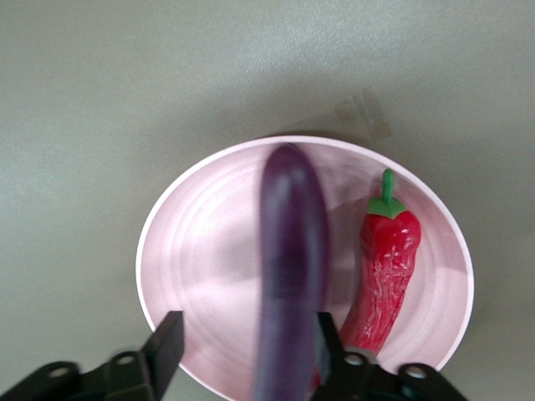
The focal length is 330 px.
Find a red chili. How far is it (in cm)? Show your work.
Pixel: (386, 268)
Endpoints: (363, 258), (414, 269)
Size in the image = sqrt((414 - 363)^2 + (269 - 258)^2) = 52 px
True size ≈ 2.8 cm
Distance = focal length * true size / size in the image = 330 * 2.8 / 52 = 17.8 cm
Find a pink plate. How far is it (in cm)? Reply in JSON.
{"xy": [201, 251], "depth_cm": 20.9}
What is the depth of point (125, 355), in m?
0.113
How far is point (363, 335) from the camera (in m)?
0.200
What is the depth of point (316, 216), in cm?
17.9
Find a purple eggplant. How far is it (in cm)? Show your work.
Pixel: (289, 268)
Endpoints: (260, 272), (327, 274)
Size in the image = sqrt((327 - 260)^2 + (274 - 272)^2) = 67 px
True size ≈ 4.0 cm
Distance = focal length * true size / size in the image = 330 * 4.0 / 67 = 19.7 cm
